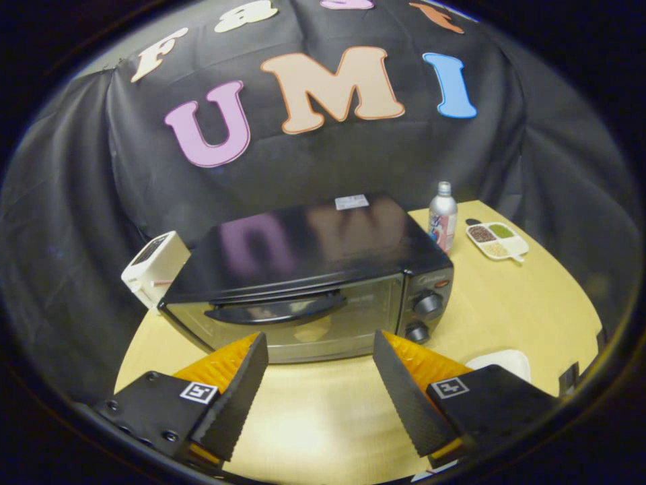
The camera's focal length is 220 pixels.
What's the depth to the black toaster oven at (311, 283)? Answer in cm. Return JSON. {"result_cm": 19.7}
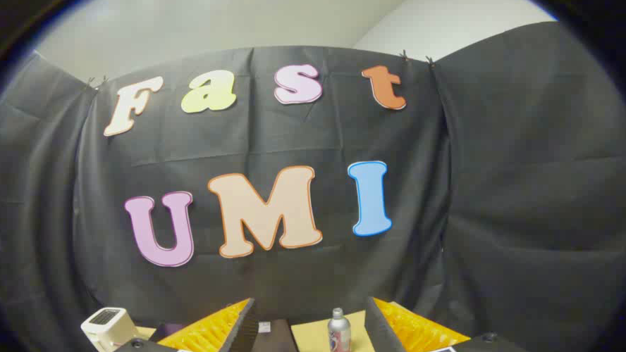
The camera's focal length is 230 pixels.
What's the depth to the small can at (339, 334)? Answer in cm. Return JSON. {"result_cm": 44.9}
